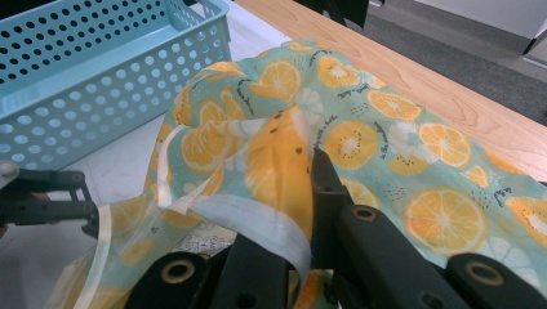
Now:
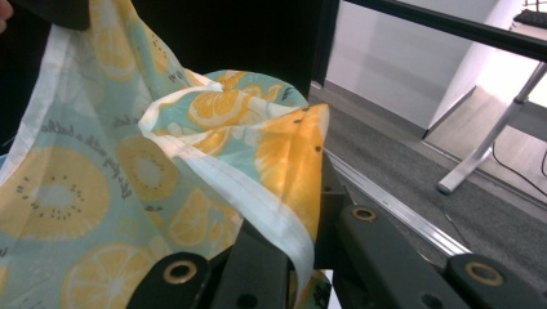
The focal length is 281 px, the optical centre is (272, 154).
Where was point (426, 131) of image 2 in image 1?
[531, 42]
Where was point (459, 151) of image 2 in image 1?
out of view
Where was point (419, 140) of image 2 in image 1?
[519, 56]
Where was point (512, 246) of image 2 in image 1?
out of view
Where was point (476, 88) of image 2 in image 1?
out of view
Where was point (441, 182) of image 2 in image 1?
out of view
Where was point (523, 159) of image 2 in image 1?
out of view
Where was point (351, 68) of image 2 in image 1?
out of view
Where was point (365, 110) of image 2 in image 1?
[440, 25]
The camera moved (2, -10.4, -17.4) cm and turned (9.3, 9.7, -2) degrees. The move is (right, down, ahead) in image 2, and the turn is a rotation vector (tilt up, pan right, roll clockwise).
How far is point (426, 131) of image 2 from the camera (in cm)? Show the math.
Same point in image 1: (531, 42)
Lens distortion: small
Corrected for the turn = (531, 42) rotated by (-9.3, -9.7, 2) degrees = (448, 109)
Disparity in x = 448 − 426 = 22 px
Pixels from centre = 448 − 272 = 176 px
Depth = (focal length × move right − pixels from centre × move ahead) ÷ disparity = (281 × 2 − 176 × (-17.4)) ÷ 22 = (562 − (-3062.4)) ÷ 22 = 3624.4 ÷ 22 = 164.7 cm
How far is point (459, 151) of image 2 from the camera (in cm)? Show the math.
Same point in image 1: out of view, so can't triangulate
Depth ≈ 160.9 cm
